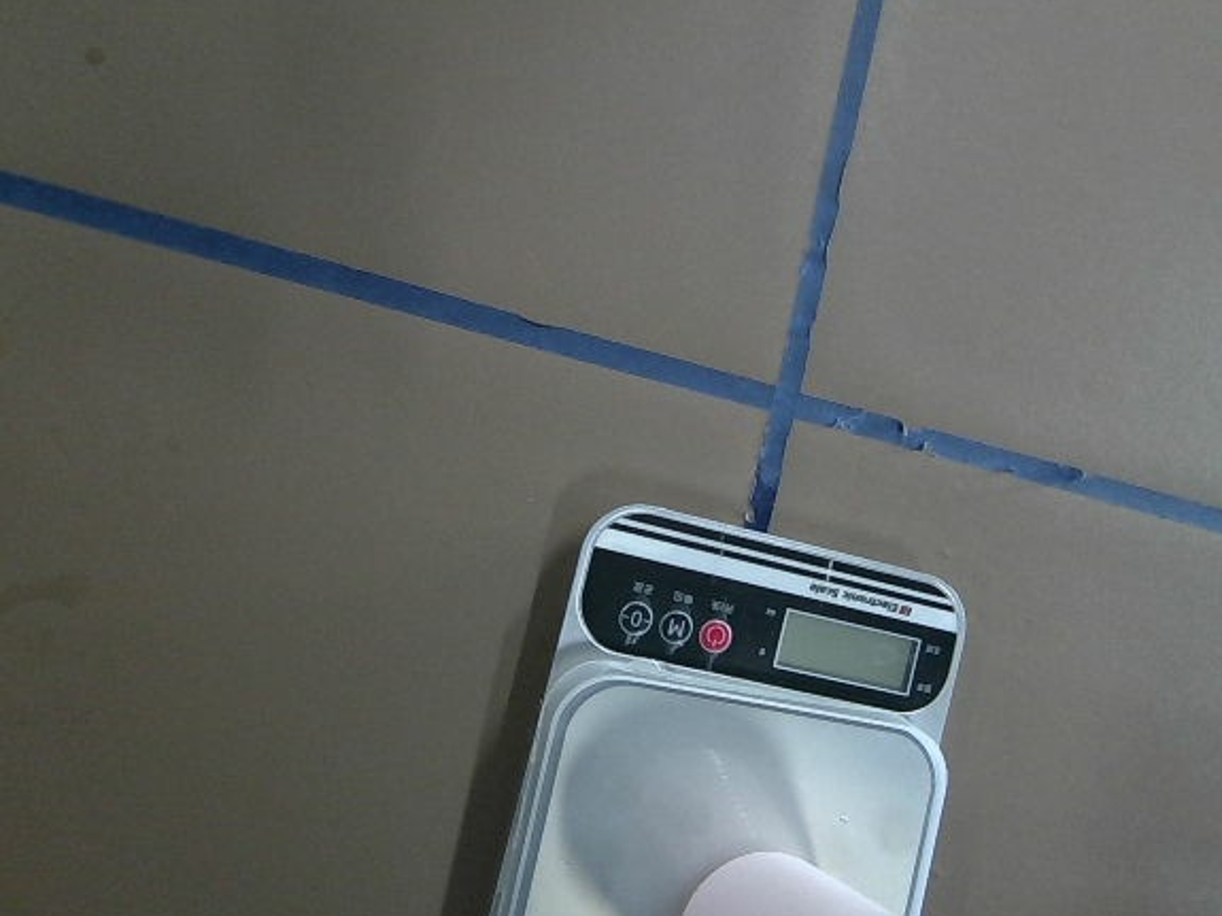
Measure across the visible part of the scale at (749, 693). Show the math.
Real size ≈ 14.7 cm
Edges: (536, 735), (934, 834)
Apparent size = √((934 - 536)² + (834 - 735)²) = 410 px
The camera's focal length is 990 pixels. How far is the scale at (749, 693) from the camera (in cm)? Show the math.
Distance from the camera = focal length × real size / apparent size = 990 × 14.7 / 410 = 35.5 cm
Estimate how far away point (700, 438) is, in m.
0.363
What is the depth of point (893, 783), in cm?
34.9
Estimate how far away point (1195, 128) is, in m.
0.416
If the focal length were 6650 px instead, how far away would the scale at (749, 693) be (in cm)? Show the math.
Distance from the camera = focal length × real size / apparent size = 6650 × 14.7 / 410 = 238.4 cm
